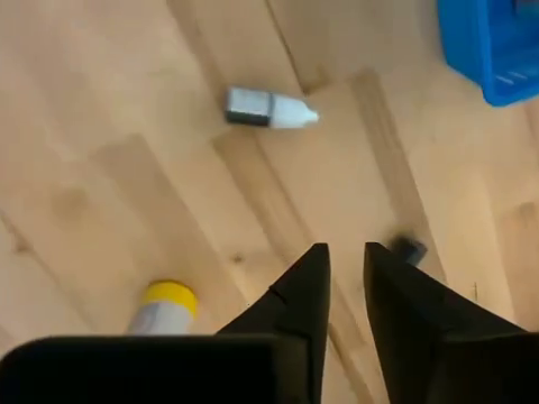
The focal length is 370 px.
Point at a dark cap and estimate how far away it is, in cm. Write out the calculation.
Pixel: (408, 249)
Edges: (395, 238), (422, 259)
Size in pixels = √((422 − 395)² + (259 − 238)²) = 34 px
Actual size ≈ 2.2 cm
Depth = focal length × actual size / size in pixels = 370 × 2.2 / 34 = 23.9 cm
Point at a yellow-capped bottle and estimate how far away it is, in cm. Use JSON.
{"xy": [163, 305], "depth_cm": 20.3}
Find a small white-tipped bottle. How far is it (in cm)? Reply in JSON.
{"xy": [271, 109], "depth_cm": 18.4}
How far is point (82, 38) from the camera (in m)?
0.17
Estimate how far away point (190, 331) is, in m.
0.24
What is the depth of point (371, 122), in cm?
21.3
